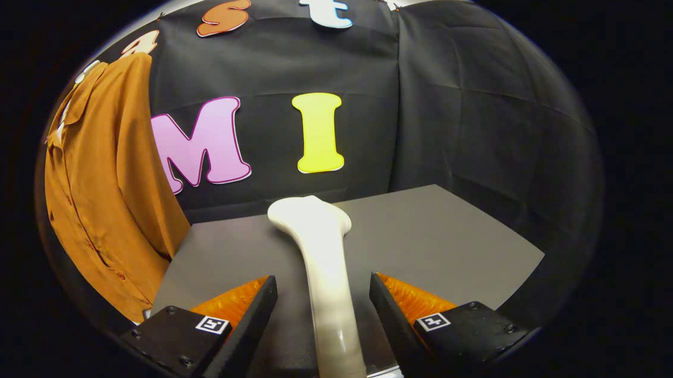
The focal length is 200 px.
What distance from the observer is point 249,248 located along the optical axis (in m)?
0.237

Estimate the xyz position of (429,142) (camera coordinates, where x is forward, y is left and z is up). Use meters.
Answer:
(0.727, -0.386, 0.223)

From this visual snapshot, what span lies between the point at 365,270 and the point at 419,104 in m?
0.778

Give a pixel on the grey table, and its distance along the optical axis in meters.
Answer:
[444, 236], 0.248 meters

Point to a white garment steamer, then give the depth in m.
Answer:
(322,253), 0.173 m

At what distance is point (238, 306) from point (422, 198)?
0.357 m

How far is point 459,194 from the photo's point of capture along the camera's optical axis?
2.198 feet

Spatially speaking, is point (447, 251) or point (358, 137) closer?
point (447, 251)

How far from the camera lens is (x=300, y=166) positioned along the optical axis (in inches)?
27.46

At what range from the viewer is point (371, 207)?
332 mm

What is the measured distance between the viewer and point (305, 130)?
2.120 ft

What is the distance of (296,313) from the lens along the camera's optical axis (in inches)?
5.95

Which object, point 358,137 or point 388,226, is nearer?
point 388,226

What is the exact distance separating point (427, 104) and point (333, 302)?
82.2cm

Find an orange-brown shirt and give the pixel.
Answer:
(107,194)

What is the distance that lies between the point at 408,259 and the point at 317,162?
56.2cm

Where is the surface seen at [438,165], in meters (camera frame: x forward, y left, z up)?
(0.724, -0.420, 0.113)

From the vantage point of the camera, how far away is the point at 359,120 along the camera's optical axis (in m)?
0.699

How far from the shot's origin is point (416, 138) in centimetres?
75.1

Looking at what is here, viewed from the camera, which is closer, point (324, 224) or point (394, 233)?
point (324, 224)
